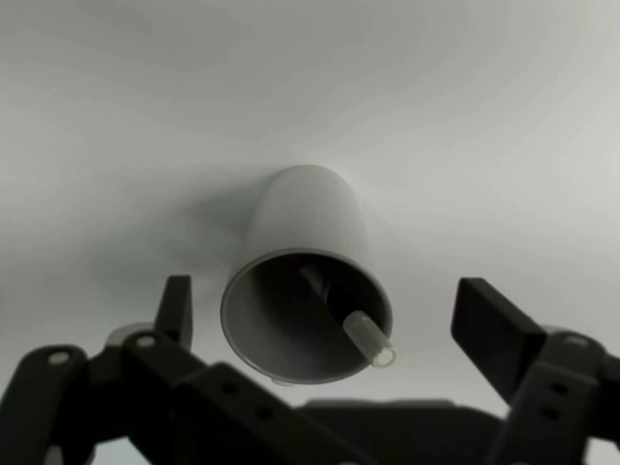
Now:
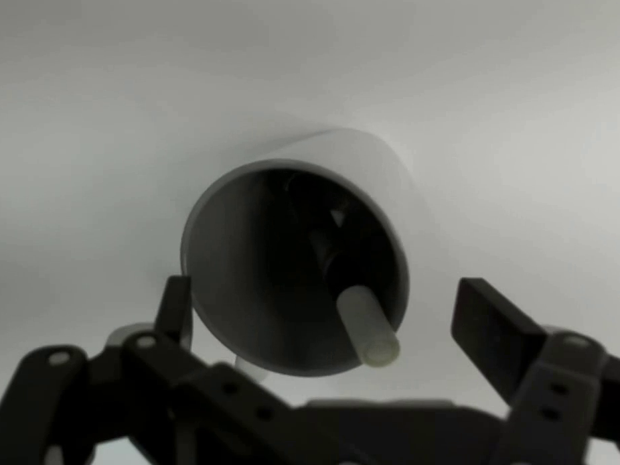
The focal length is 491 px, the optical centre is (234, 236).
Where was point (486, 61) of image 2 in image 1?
[395, 96]
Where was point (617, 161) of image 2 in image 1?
[505, 146]
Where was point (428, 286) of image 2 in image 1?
[393, 265]
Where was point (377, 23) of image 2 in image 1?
[306, 84]
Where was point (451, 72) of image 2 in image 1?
[371, 109]
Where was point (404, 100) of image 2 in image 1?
[340, 136]
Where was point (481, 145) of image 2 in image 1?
[406, 156]
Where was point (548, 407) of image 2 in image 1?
on the gripper
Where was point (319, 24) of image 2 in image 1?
[259, 93]
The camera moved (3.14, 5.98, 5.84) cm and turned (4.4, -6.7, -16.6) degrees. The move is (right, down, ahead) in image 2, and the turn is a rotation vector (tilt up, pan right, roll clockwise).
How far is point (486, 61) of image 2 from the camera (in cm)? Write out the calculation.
In image 1: (395, 96)
Lens distortion: small
Corrected for the turn = (395, 96) rotated by (-4.4, 6.7, 16.6) degrees = (487, 191)
Shift in y = 191 − 61 = 130 px
Pixels from centre = 191 − 236 = -45 px
Depth = (focal length × move down − pixels from centre × move ahead) / shift = (491 × 5.98 − (-45) × 5.84) / 130 = (2936.18 − (-262.8)) / 130 = 3198.98 / 130 = 24.6 cm
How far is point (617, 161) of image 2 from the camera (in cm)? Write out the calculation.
In image 1: (505, 146)
Lens distortion: small
Corrected for the turn = (505, 146) rotated by (-4.4, 6.7, 16.6) degrees = (594, 274)
Shift in y = 274 − 161 = 113 px
Pixels from centre = 274 − 236 = 38 px
Depth = (focal length × move down − pixels from centre × move ahead) / shift = (491 × 5.98 − 38 × 5.84) / 113 = (2936.18 − 221.92) / 113 = 2714.26 / 113 = 24.0 cm
